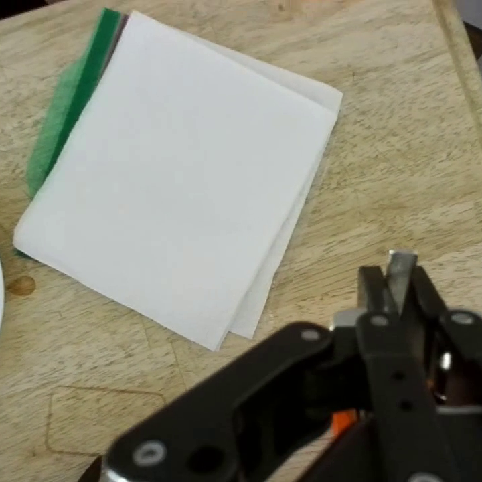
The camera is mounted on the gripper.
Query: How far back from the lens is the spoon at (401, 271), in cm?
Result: I'd say 16.0 centimeters.
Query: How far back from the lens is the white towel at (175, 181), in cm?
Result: I'd say 30.3 centimeters.
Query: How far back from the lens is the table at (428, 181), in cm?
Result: I'd say 30.8 centimeters.
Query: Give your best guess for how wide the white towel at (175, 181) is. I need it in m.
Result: Probably around 0.151 meters.
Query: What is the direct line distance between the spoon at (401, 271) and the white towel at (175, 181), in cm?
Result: Around 18.7 centimeters.
